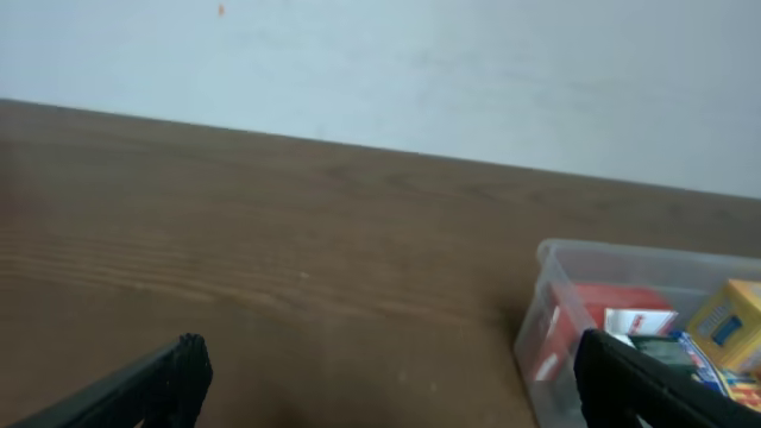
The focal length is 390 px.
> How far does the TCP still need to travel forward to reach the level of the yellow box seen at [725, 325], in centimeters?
14.8 cm
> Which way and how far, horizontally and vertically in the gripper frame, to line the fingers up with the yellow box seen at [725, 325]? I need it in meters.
right by 0.253 m, then down by 0.125 m
